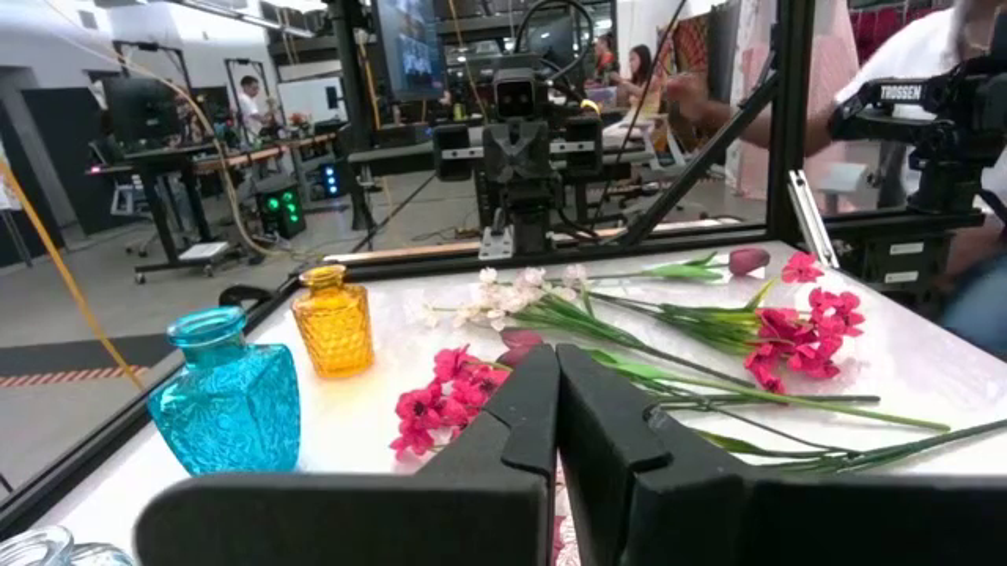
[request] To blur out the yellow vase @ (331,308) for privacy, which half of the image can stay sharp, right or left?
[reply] right
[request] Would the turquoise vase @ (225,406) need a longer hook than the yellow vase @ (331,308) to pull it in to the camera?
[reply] no
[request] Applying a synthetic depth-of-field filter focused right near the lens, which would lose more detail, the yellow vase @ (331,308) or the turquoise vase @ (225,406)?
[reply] the yellow vase
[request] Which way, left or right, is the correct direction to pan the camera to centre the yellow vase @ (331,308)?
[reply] left
